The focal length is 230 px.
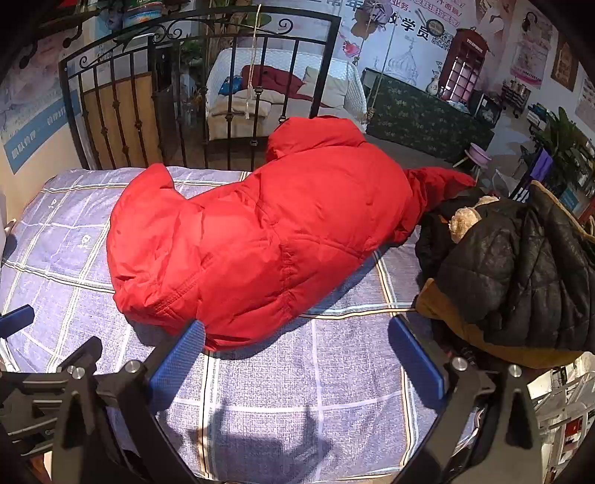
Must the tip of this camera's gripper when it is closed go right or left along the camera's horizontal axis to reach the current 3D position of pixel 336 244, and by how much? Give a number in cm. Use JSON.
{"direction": "right", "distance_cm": 4.8}

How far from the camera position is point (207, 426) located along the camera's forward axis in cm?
20.3

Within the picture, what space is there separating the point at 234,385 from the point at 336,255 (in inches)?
8.43

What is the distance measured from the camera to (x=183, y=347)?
0.283ft

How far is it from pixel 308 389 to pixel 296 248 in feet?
0.624

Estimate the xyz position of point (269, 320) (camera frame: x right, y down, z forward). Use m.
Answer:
(-0.031, 0.088, 0.255)

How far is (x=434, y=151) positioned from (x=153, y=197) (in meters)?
2.967

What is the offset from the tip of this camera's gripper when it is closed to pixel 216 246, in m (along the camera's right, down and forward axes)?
(-0.079, -0.035, 0.090)

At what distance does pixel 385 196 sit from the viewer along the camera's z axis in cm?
33.6

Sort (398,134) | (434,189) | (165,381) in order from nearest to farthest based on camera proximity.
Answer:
(165,381) < (434,189) < (398,134)

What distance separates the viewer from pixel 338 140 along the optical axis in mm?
374

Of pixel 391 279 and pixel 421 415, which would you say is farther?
pixel 391 279

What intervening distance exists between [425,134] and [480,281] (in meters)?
2.651

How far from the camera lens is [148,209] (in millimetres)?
247

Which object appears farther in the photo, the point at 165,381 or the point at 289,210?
the point at 289,210

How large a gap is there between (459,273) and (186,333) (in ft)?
1.051

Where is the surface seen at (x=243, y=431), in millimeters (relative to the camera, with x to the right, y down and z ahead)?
(-65, 231, 209)

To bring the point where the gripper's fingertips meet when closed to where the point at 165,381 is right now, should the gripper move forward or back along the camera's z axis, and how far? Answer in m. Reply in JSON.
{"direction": "back", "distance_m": 0.062}

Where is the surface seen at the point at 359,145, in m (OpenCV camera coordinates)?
(0.124, -0.191, 0.400)

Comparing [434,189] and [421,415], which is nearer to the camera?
[421,415]

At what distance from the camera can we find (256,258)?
0.223m

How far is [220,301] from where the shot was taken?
219 mm

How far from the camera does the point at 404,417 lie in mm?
234

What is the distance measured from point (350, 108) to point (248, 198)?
65.28 inches

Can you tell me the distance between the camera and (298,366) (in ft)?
0.932

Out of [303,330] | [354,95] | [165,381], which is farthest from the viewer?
[354,95]

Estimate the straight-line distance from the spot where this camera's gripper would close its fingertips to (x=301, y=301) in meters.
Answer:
0.146
